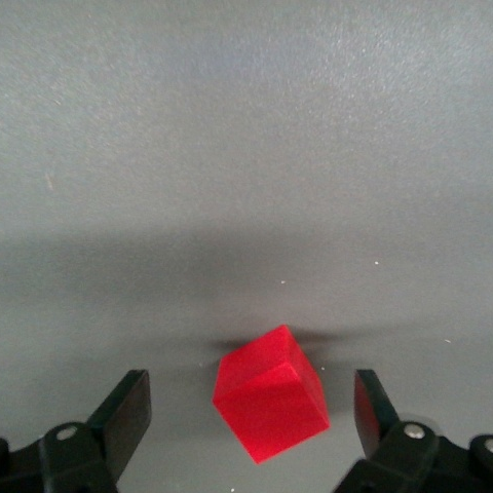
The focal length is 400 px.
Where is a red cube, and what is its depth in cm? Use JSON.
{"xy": [270, 407], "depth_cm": 14.6}
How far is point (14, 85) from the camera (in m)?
0.158
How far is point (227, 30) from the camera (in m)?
0.156
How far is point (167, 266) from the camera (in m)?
0.175
